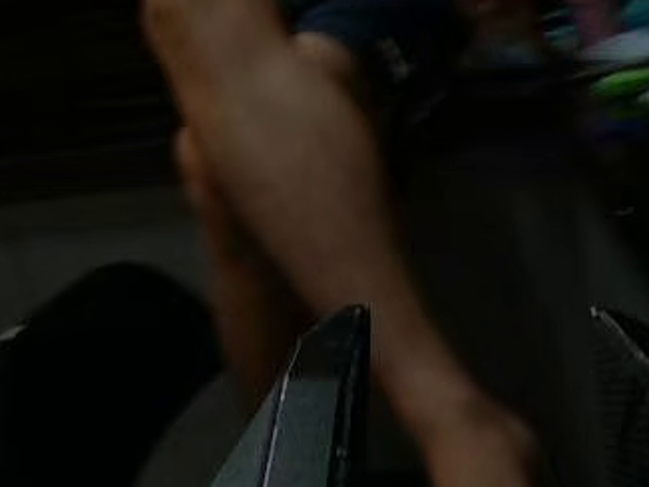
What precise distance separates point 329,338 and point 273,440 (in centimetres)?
2.0

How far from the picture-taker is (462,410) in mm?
550

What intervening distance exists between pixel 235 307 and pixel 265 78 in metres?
0.211

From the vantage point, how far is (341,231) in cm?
59.9

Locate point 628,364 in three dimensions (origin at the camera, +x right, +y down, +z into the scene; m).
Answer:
(0.037, 0.015, 0.095)

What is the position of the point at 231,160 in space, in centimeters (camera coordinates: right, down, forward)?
(-7.0, -6.5, 63.0)

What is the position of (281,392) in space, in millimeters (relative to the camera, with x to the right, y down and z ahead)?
(-4, 16, 89)

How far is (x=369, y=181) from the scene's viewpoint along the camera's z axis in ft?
2.009

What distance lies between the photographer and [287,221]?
60.8 centimetres

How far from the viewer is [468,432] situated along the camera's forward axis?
21.31 inches

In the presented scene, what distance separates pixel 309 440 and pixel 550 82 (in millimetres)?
996

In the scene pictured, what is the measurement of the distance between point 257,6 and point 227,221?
0.178 m

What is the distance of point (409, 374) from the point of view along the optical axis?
22.33 inches

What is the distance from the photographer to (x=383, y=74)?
852 mm

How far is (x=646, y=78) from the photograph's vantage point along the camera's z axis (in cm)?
85.6

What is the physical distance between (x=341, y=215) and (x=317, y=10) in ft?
1.192

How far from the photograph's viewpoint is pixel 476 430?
1.780 feet

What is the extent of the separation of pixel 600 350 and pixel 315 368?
40 millimetres
